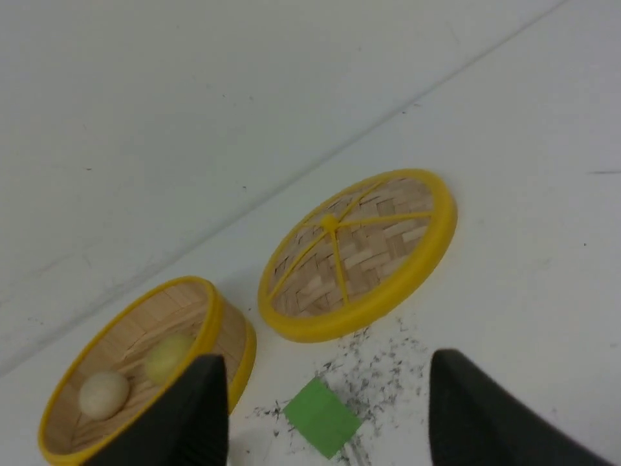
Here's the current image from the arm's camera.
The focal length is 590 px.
The spot at pixel (221, 335) further away than the spot at pixel (55, 332)? Reply YES or NO. NO
The spot at pixel (158, 32) further away than the spot at pixel (143, 237)? Reply YES or NO. NO
Based on this photo, what's the distance between the spot at pixel (221, 335) and the spot at pixel (55, 332)? 21.4in
please estimate depth for the spot at pixel (388, 78) 30.2in
Compute the depth of the spot at pixel (44, 123) in camera coordinates. 30.7in
How long would a straight line from the spot at pixel (378, 148) to the spot at pixel (44, 123) be? 17.4in
Next, the distance between the spot at pixel (158, 32) and the spot at pixel (143, 237). 11.8in
Compute the depth of the spot at pixel (378, 148) in camera coordinates. 29.1in
